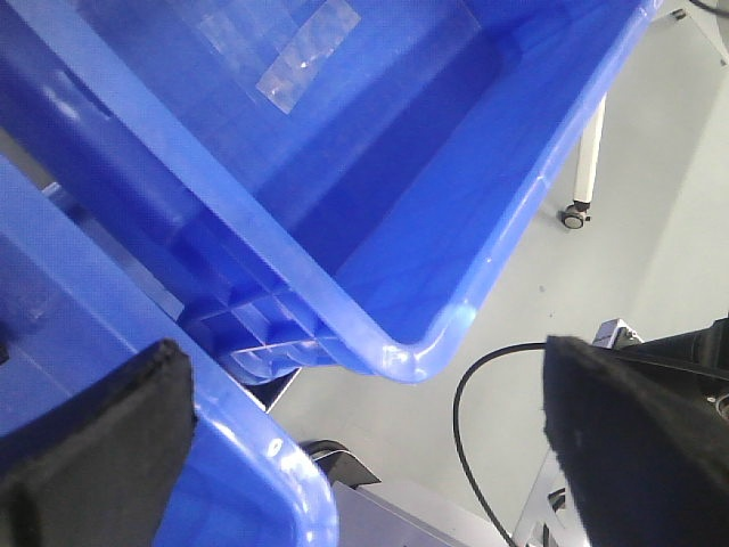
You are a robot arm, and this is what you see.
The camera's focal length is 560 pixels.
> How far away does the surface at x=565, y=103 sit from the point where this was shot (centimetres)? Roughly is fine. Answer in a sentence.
The range from the camera to the surface at x=565, y=103 is 34 centimetres.
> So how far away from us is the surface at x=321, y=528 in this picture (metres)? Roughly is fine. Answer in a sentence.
From the viewpoint of this photo, the surface at x=321, y=528 is 0.19 metres away.
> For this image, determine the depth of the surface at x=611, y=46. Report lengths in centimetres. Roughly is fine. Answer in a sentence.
In camera coordinates, the surface at x=611, y=46 has a depth of 37 centimetres.
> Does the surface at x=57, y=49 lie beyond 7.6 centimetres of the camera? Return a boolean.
true
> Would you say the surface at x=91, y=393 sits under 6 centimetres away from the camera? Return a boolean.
false
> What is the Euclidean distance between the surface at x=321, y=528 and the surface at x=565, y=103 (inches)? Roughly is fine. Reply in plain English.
Straight-line distance, the surface at x=321, y=528 to the surface at x=565, y=103: 11 inches.
